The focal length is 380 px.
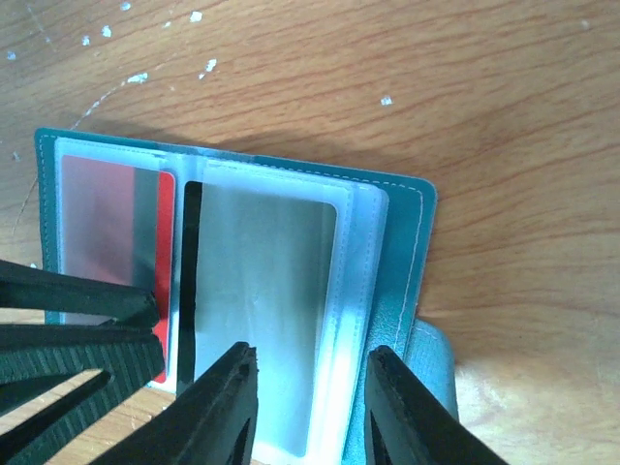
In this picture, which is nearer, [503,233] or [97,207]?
[503,233]

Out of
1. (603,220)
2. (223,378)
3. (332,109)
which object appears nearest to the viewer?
(223,378)

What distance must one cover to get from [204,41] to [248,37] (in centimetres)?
1.8

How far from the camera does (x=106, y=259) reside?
0.492ft

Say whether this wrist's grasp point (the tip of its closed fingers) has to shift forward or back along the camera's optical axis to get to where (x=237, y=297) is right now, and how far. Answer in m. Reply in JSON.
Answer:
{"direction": "forward", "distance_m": 0.027}

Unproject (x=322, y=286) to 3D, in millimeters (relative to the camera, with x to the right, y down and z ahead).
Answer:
(4, 16, 111)

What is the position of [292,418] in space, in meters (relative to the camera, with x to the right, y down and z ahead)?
(-0.006, 0.060, 0.122)

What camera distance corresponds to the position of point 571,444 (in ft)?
0.337

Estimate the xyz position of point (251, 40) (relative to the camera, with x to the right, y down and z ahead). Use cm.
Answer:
(-1.9, -6.3, 12.4)

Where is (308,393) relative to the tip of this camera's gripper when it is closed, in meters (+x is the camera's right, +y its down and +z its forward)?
(-0.002, 0.019, 0.023)

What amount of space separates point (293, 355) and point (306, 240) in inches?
1.45

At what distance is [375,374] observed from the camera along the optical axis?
0.082 metres

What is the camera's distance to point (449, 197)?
4.18 inches

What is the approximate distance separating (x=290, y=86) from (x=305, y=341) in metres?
0.080

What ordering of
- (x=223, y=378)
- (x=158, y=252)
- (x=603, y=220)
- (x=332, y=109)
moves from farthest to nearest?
(x=158, y=252), (x=332, y=109), (x=603, y=220), (x=223, y=378)

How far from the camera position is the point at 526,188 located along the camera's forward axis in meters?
0.098

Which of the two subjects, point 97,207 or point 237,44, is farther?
point 97,207

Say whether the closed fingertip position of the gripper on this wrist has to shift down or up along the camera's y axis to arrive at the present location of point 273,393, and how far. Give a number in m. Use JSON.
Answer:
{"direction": "down", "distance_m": 0.020}

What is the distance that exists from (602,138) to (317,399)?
0.344ft

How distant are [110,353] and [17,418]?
16.8 centimetres

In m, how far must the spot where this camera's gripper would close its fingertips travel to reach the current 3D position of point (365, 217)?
0.040

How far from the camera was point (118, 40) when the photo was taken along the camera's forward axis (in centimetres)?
14.7

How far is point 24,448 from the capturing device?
0.104 meters

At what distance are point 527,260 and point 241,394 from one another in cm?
8.0

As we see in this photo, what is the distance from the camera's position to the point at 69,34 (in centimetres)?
15.8

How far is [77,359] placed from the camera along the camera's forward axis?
0.106 m

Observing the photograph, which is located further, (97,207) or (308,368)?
(97,207)
